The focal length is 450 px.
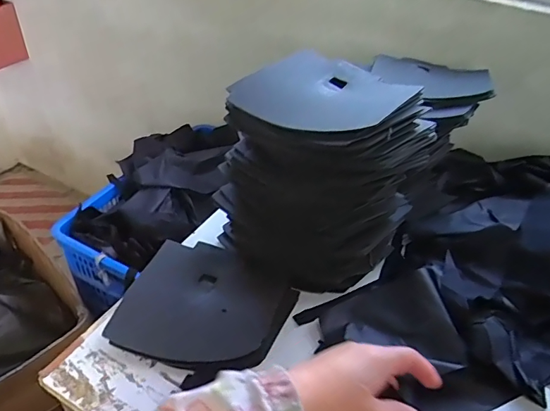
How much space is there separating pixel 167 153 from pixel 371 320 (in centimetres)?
72.0

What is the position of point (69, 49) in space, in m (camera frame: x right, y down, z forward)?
(-0.689, -0.524, 1.503)

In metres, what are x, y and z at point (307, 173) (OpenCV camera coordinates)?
(0.044, -0.044, 0.616)

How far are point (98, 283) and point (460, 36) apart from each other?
0.966 m

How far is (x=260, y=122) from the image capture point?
61.6 cm

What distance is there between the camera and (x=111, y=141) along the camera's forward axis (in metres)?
1.642

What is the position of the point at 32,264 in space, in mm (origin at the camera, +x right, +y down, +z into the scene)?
(-673, 163, 1243)

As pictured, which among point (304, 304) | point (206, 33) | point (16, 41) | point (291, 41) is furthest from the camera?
point (16, 41)

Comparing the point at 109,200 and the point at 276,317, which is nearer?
the point at 276,317

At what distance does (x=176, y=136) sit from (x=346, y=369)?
1058mm

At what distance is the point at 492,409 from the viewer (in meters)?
0.594

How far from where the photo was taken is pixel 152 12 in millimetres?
1286

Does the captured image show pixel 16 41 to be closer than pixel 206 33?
No

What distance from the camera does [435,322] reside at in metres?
0.627

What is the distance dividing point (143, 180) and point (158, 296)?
48.5 cm

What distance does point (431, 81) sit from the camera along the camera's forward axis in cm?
89.6

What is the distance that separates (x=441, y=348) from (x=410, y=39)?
0.826m

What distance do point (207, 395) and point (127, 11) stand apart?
1.294m

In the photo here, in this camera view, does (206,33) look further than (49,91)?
No

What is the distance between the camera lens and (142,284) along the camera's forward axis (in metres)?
0.678

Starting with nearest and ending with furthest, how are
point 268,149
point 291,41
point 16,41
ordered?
point 268,149, point 291,41, point 16,41

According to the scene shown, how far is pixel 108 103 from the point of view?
155.1cm

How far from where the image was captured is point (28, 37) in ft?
5.156
